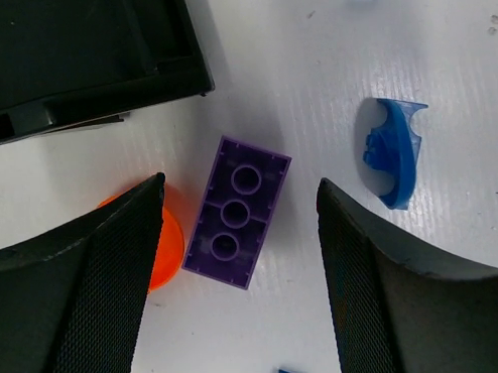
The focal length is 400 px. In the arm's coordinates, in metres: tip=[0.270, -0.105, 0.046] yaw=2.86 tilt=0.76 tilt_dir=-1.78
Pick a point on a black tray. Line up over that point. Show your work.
Black tray: at (175, 68)
Where the gripper would land: (245, 173)
Gap right in the image ≈ -0.024 m
Gap up in the image ≈ 0.044 m
Image right, in the arm's axes = (cos(yaw), sin(yaw)) = (cos(2.86), sin(2.86)) = (-0.961, 0.278)
Image up, in the arm's axes = (-sin(yaw), cos(yaw)) = (-0.278, -0.961)
Move = gap right · image right + gap up · image up = -0.024 · (-0.961, 0.278) + 0.044 · (-0.278, -0.961) = (0.011, -0.049) m
Goal = tip + move = (0.270, -0.105) + (0.011, -0.049) = (0.281, -0.154) m
Distance to move = √(0.011² + (-0.049)²) = 0.050 m
Lined up to begin with (within 0.02 m)? 0.050 ≥ 0.02, so no
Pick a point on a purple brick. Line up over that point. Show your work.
Purple brick: at (235, 212)
Where the gripper would land: (245, 173)
Gap right in the image ≈ -0.005 m
Gap up in the image ≈ -0.017 m
Image right, in the arm's axes = (cos(yaw), sin(yaw)) = (cos(2.86), sin(2.86)) = (-0.961, 0.278)
Image up, in the arm's axes = (-sin(yaw), cos(yaw)) = (-0.278, -0.961)
Move = gap right · image right + gap up · image up = -0.005 · (-0.961, 0.278) + (-0.017) · (-0.278, -0.961) = (0.010, 0.015) m
Goal = tip + move = (0.270, -0.105) + (0.010, 0.015) = (0.280, -0.090) m
Distance to move = √(0.010² + 0.015²) = 0.018 m
Lined up to begin with (within 0.02 m)? 0.018 < 0.02, so yes
